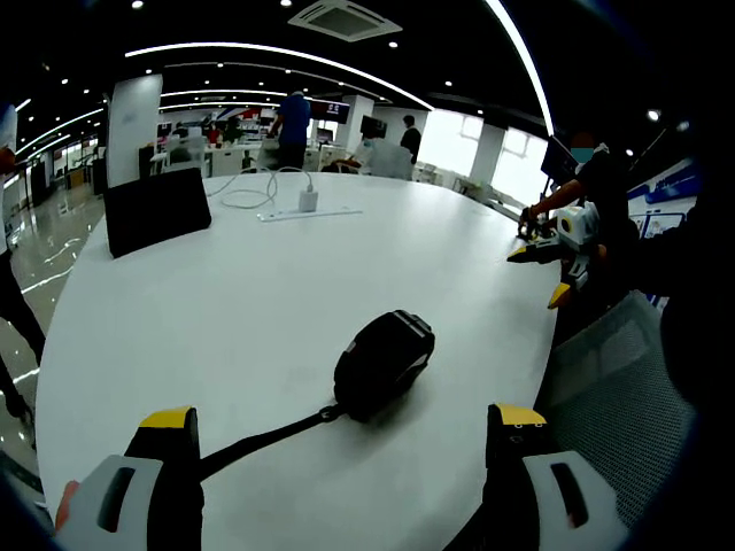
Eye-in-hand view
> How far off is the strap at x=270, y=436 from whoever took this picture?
160 mm.
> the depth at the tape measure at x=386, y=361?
160 mm.
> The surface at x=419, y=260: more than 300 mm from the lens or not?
Yes.
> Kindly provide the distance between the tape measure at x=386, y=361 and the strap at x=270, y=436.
112 mm.
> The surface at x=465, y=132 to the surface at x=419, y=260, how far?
5980 mm.
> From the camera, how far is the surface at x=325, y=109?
3215 mm.
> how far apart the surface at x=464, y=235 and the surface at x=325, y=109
3860 mm.
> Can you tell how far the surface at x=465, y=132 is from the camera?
4466 mm.
